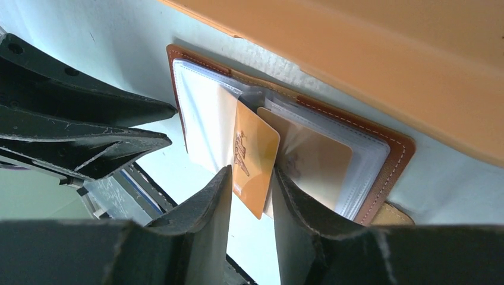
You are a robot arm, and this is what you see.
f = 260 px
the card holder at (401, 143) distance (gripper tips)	78 millimetres.
